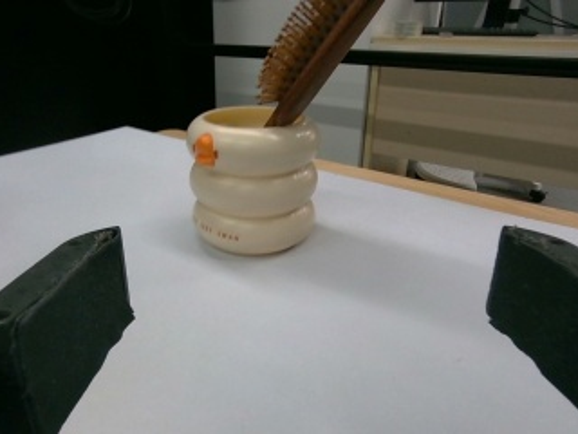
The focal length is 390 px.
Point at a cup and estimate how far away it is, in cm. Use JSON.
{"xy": [253, 172], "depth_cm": 27.3}
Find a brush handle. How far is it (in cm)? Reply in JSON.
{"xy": [286, 109], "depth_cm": 26.6}
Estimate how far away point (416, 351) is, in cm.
21.9
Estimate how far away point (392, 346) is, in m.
0.22
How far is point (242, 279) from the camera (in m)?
0.28
